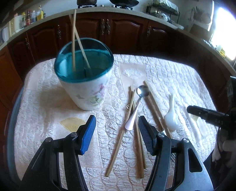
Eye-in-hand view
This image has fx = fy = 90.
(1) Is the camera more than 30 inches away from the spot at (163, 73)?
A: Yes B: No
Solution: B
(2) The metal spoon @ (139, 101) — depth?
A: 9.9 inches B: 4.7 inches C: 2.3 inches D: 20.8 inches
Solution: A
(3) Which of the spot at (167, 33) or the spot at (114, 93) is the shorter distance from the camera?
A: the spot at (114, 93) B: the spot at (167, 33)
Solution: A
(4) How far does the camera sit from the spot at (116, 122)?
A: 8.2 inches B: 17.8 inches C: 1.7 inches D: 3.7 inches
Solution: A
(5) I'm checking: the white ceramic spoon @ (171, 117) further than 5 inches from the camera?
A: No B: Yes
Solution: B
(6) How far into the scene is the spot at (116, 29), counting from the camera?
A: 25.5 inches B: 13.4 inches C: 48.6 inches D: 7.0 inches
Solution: A
